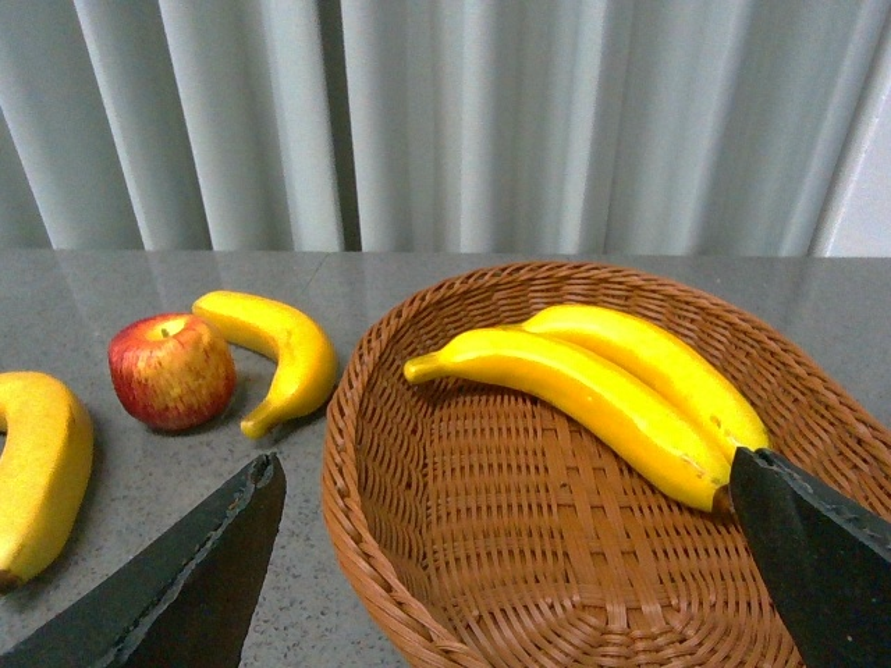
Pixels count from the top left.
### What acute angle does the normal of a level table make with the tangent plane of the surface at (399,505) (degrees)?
36

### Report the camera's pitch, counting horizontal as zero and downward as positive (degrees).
29

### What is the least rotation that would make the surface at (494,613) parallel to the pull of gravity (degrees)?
87

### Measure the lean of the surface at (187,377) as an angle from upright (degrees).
13

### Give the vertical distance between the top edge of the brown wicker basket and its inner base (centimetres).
6

